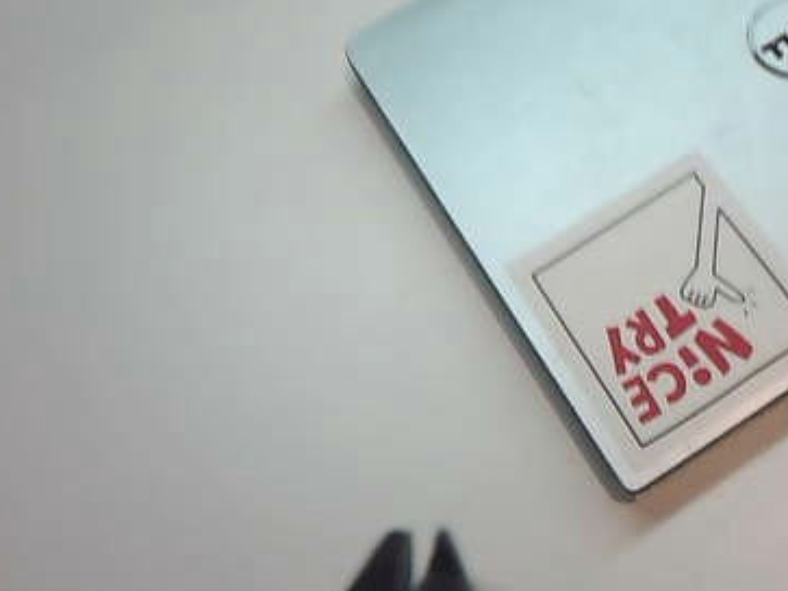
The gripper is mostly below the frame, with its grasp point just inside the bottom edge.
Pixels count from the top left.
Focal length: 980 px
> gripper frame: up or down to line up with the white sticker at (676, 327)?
Down.
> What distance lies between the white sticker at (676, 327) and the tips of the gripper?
About 11.1 inches.
